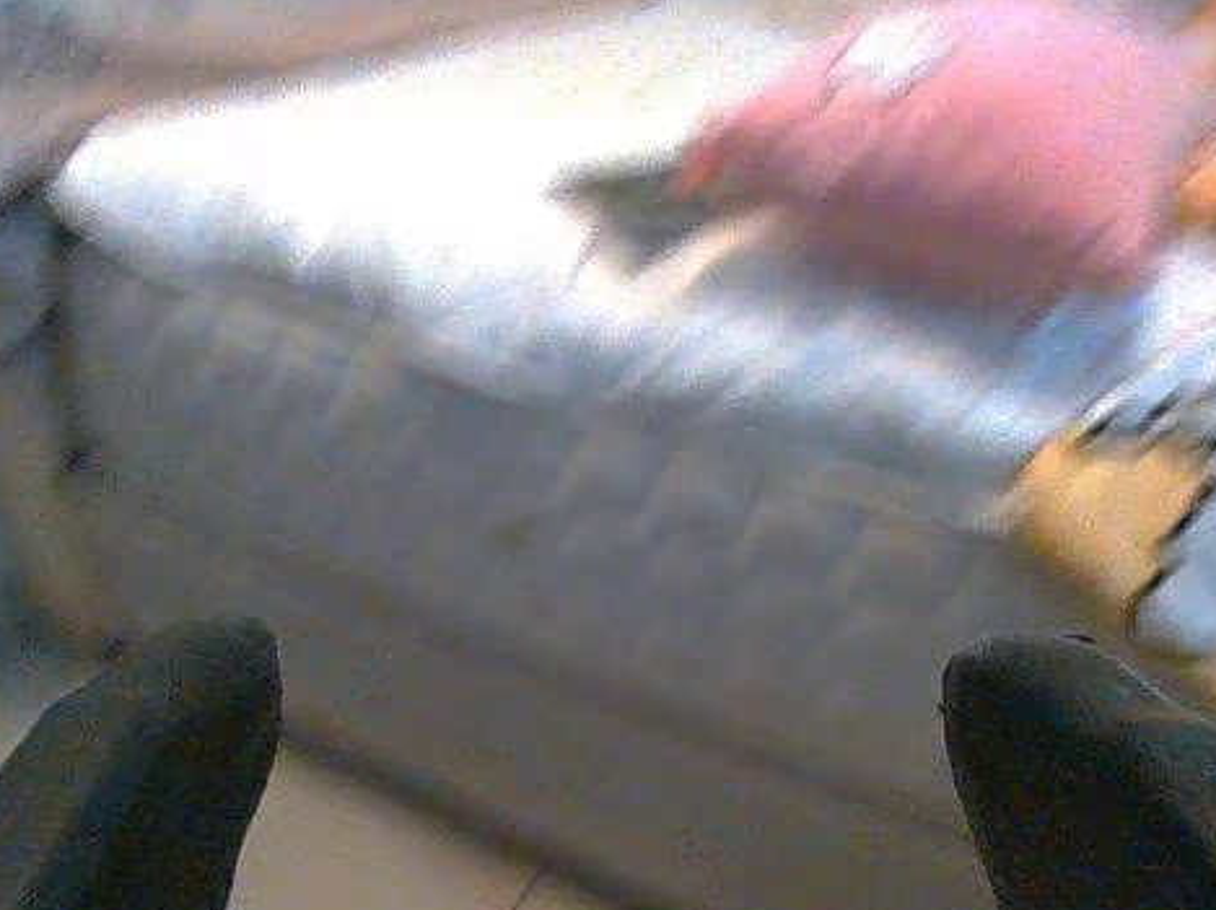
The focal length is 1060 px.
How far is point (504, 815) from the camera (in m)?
0.96
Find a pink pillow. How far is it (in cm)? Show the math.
Pixel: (978, 146)
Edge pixels: (785, 75), (1167, 198)
Span in pixels = sqrt((1167 - 785)^2 + (198 - 75)^2) = 401 px
Physical span ≈ 22.2 cm
Distance from the camera = focal length * physical span / span in pixels = 1060 * 22.2 / 401 = 58.7 cm
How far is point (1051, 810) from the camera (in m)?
0.08
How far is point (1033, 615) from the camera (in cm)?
59.5
